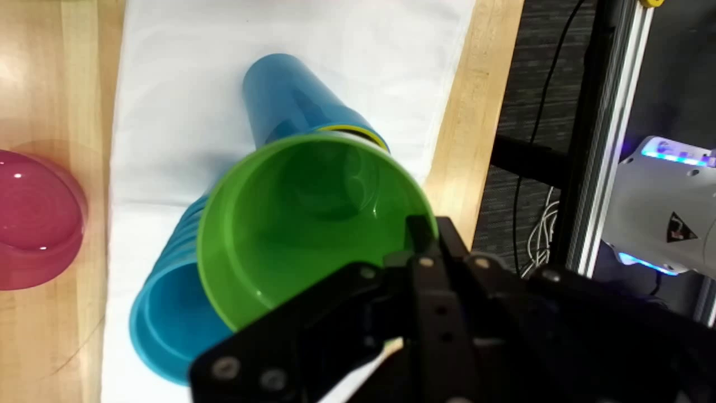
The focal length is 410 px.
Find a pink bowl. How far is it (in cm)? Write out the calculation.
Position in the image: (39, 224)
Edges: (43, 159), (43, 284)
Span in the image = 284 - 159 = 125 px
Real span ≈ 10.9 cm
Depth = focal length × real span / span in the image = 410 × 10.9 / 125 = 35.8 cm
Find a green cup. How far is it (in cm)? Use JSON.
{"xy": [268, 234], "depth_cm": 22.9}
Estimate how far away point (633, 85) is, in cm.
52.2
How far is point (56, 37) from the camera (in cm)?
34.1
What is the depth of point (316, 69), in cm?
39.6
